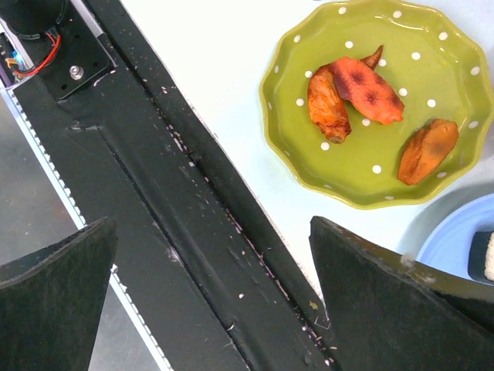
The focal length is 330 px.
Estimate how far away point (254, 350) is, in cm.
28.8
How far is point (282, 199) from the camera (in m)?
0.309
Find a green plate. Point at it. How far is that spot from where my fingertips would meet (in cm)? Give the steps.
Where the fingertips would meet: pixel (212, 225), depth ≈ 14.9 cm
Green plate: pixel (432, 65), depth ≈ 29.9 cm
Ahead = object depth − fingertip depth = 29.9 − 14.9 = 15.0 cm
Right of the fingertips ≈ 20.0 cm
Down from the fingertips ≈ -12.8 cm
Distance = √(ahead² + right² + down²) = √(15.0² + 20.0² + (-12.8)²) = 28.1 cm
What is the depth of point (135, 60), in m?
0.349
